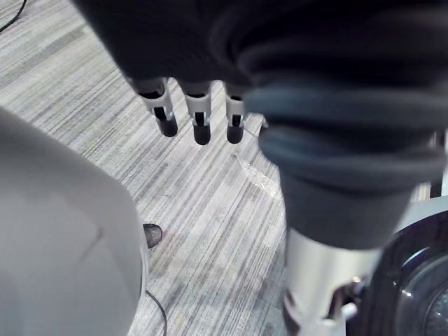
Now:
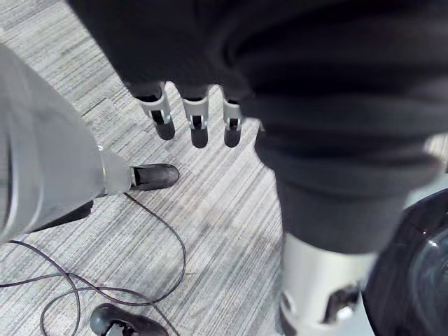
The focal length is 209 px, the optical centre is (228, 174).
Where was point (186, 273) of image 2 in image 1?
out of view
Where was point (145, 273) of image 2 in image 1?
out of view
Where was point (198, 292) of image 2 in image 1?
out of view
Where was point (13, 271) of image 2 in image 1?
out of view
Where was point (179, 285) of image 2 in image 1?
out of view
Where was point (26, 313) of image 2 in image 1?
out of view
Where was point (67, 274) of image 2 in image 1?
out of view
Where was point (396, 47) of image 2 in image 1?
on the gripper
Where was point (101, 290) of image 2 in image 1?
out of view
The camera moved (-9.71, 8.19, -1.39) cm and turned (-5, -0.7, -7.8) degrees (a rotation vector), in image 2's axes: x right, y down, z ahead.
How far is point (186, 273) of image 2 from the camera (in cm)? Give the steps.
In image 1: out of view, so can't triangulate
Depth by eye ≈ 54.2 cm
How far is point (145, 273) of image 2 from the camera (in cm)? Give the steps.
In image 1: out of view, so can't triangulate
Depth by eye ≈ 51.4 cm
